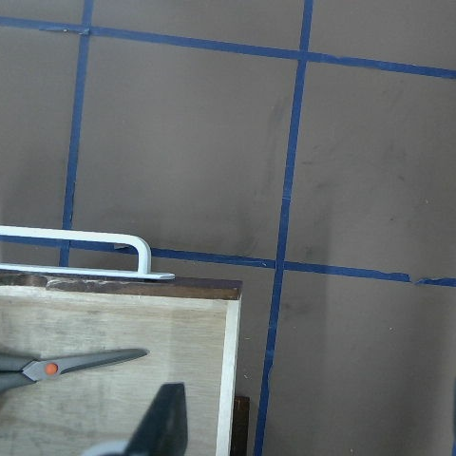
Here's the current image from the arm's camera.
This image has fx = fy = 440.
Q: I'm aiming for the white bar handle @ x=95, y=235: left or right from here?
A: From what I can see, left.
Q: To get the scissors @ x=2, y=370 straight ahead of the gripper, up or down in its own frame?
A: The gripper should go down.
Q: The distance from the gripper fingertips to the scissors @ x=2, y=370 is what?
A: It's 322 mm.
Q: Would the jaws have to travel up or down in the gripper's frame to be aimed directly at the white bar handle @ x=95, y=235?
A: It's up.
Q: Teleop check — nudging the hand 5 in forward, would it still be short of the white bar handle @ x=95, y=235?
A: yep
